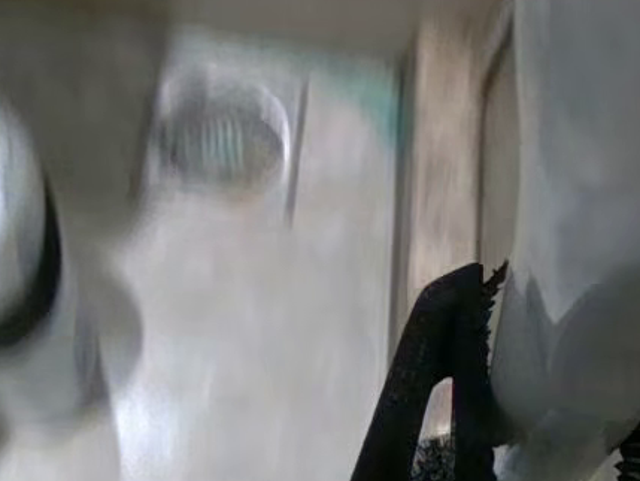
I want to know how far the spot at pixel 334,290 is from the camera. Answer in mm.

627 mm

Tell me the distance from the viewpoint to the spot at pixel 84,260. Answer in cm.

62.2 cm

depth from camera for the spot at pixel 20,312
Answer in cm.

41.6 cm

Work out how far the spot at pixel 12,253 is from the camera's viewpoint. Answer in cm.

38.4 cm

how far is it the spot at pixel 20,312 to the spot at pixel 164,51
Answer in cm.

31.2 cm

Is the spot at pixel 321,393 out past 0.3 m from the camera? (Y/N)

Y

